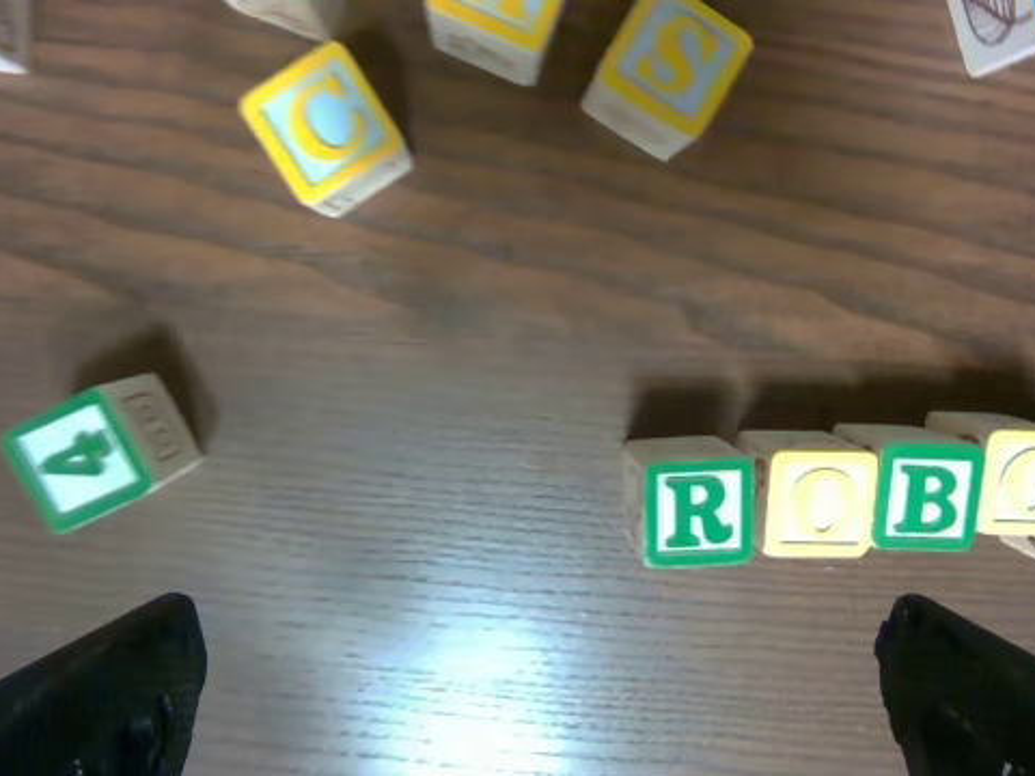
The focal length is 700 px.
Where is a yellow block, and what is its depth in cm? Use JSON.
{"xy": [318, 117], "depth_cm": 17.0}
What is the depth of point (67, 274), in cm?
20.1
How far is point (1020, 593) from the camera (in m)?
0.232
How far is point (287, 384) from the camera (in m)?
0.209
